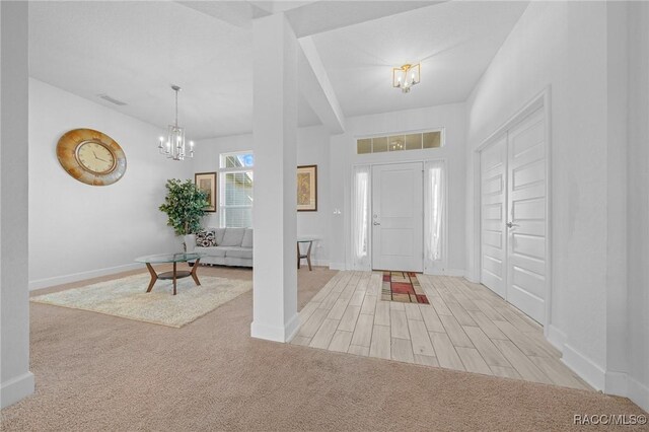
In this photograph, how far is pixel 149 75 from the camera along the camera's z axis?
331 centimetres

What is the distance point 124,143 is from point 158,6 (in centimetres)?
340

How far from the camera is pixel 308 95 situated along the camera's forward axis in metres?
3.25

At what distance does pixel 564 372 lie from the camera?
1520mm

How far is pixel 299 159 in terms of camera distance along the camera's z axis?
5.35m

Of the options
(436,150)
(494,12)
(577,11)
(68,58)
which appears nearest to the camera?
(577,11)

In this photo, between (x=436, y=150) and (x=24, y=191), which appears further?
(x=436, y=150)

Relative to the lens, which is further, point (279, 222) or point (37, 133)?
point (37, 133)

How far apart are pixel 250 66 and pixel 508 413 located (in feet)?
13.2

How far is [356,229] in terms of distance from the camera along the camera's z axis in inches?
183

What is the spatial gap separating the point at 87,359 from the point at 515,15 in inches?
187

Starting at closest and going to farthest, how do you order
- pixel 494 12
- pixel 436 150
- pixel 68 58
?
pixel 494 12
pixel 68 58
pixel 436 150

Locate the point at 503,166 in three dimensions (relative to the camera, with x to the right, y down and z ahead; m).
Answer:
(2.19, -0.60, 2.86)

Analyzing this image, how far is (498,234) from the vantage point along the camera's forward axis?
3.00m

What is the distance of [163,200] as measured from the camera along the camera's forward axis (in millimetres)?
5375

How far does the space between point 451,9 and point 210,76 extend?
9.95ft

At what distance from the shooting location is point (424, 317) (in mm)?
2398

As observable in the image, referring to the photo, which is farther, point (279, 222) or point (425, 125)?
point (425, 125)

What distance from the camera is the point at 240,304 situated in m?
2.75

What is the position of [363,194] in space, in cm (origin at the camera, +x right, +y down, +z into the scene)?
(78, -44, 466)

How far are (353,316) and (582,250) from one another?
1.84 metres

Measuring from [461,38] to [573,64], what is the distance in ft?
4.52

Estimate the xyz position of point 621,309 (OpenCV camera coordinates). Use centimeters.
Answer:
(166, 53, 131)
